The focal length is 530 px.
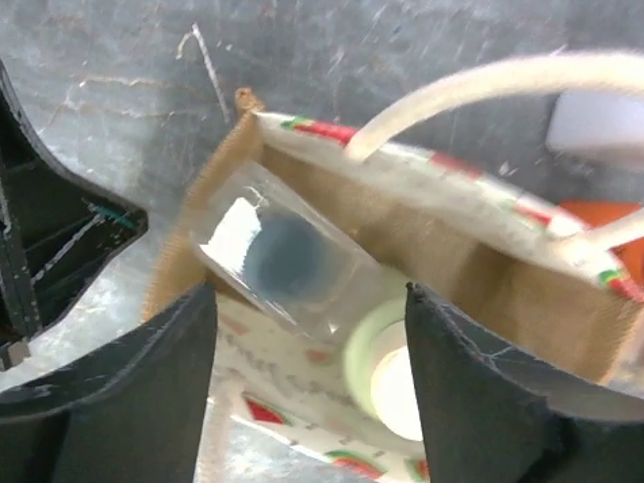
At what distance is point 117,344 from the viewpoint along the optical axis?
0.099 m

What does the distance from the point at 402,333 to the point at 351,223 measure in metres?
0.152

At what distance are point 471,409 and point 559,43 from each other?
0.365m

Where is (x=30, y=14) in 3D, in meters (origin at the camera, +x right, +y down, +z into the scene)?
(-0.197, -0.154, 0.351)

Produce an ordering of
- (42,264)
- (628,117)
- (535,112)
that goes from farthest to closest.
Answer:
(535,112)
(628,117)
(42,264)

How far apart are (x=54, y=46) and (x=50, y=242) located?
22.4 cm

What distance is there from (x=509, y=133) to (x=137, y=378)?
1.167 ft

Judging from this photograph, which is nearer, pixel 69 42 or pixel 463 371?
pixel 463 371

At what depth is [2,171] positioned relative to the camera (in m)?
0.152

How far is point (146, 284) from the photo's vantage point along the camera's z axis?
37.7cm

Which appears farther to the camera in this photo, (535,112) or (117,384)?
(535,112)

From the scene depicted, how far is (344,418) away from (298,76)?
9.05 inches

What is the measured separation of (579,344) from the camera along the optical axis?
0.884 feet

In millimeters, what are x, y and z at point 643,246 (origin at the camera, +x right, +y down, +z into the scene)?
(165, 3, 270)

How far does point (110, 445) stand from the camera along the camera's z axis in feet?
0.233

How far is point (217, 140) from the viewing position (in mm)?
369

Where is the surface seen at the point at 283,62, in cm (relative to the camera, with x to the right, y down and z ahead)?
(-2.7, -12.4, 36.6)

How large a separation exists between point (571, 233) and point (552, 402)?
18.1 centimetres

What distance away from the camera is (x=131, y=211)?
0.232m

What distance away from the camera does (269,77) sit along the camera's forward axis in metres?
0.366

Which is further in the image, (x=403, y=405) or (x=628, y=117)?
(x=628, y=117)

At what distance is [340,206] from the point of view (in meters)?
0.379

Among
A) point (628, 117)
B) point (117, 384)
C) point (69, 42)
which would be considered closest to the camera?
point (117, 384)
